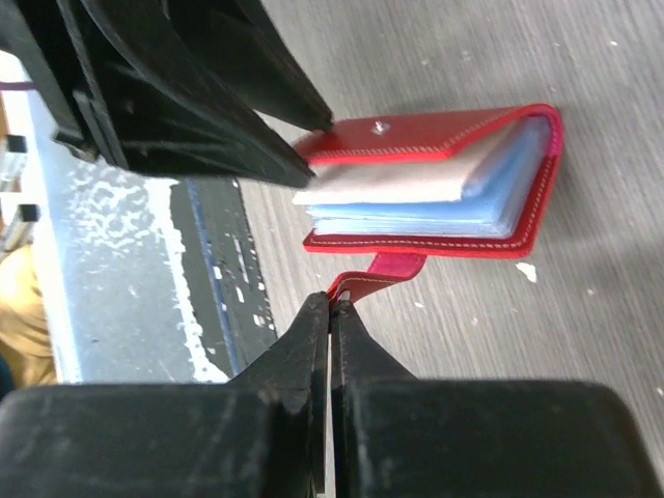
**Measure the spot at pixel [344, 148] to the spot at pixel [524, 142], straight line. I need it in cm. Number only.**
6.9

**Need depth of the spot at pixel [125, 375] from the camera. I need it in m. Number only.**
0.526

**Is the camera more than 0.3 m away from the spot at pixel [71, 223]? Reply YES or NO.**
YES

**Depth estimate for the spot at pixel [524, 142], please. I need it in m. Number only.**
0.168

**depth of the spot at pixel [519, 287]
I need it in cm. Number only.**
20.5

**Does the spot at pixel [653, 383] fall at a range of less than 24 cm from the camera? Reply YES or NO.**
YES

